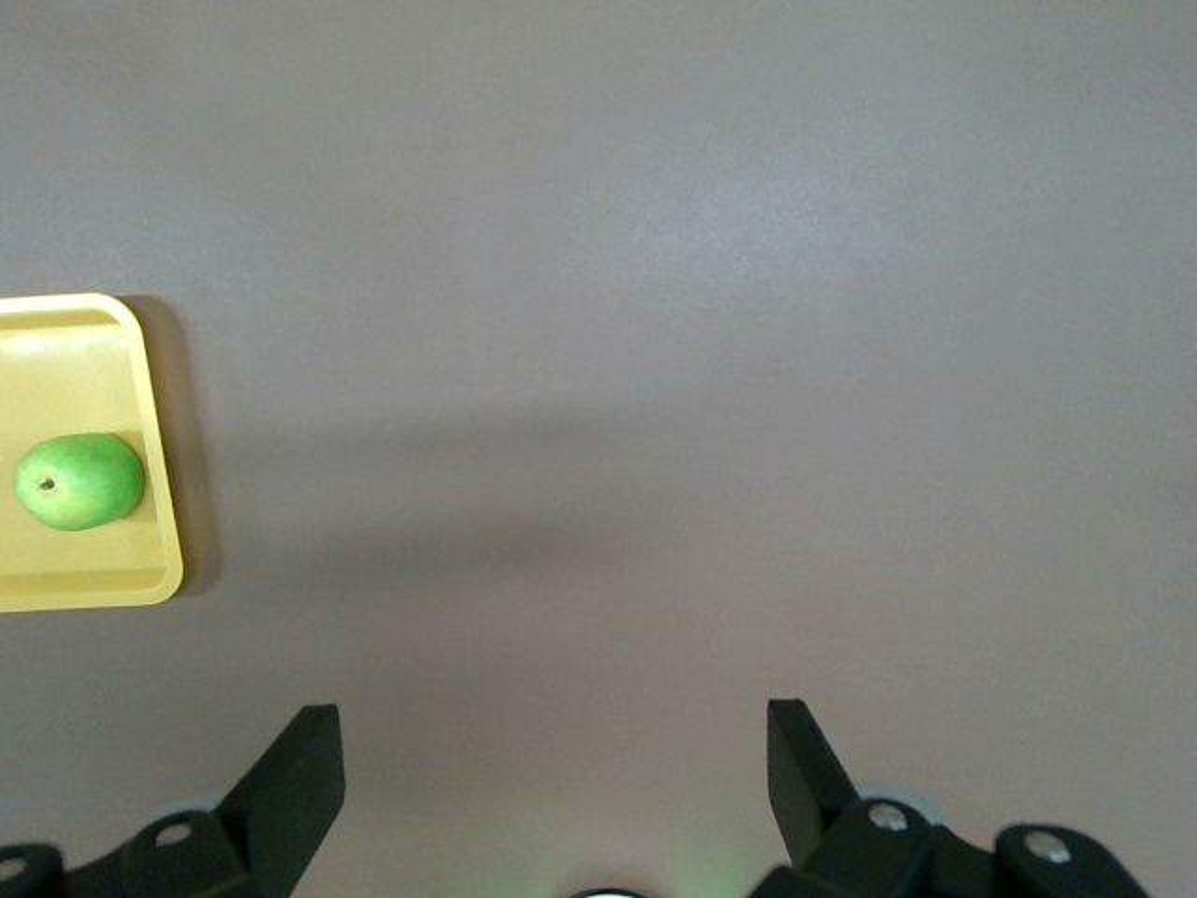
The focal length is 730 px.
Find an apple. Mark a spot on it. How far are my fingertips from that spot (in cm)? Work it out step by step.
Where the fingertips would meet: pixel (555, 715), depth ≈ 16.4 cm
Apple: pixel (77, 481), depth ≈ 55.9 cm
Ahead = object depth - fingertip depth = 55.9 - 16.4 = 39.5 cm
Right of the fingertips ≈ -39.9 cm
Down from the fingertips ≈ -3.7 cm
Total distance = √(ahead² + right² + down²) = √(39.5² + (-39.9)² + (-3.7)²) = 56.3 cm
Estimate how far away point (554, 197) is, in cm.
56.8
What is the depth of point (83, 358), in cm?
60.5
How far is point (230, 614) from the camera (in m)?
0.65
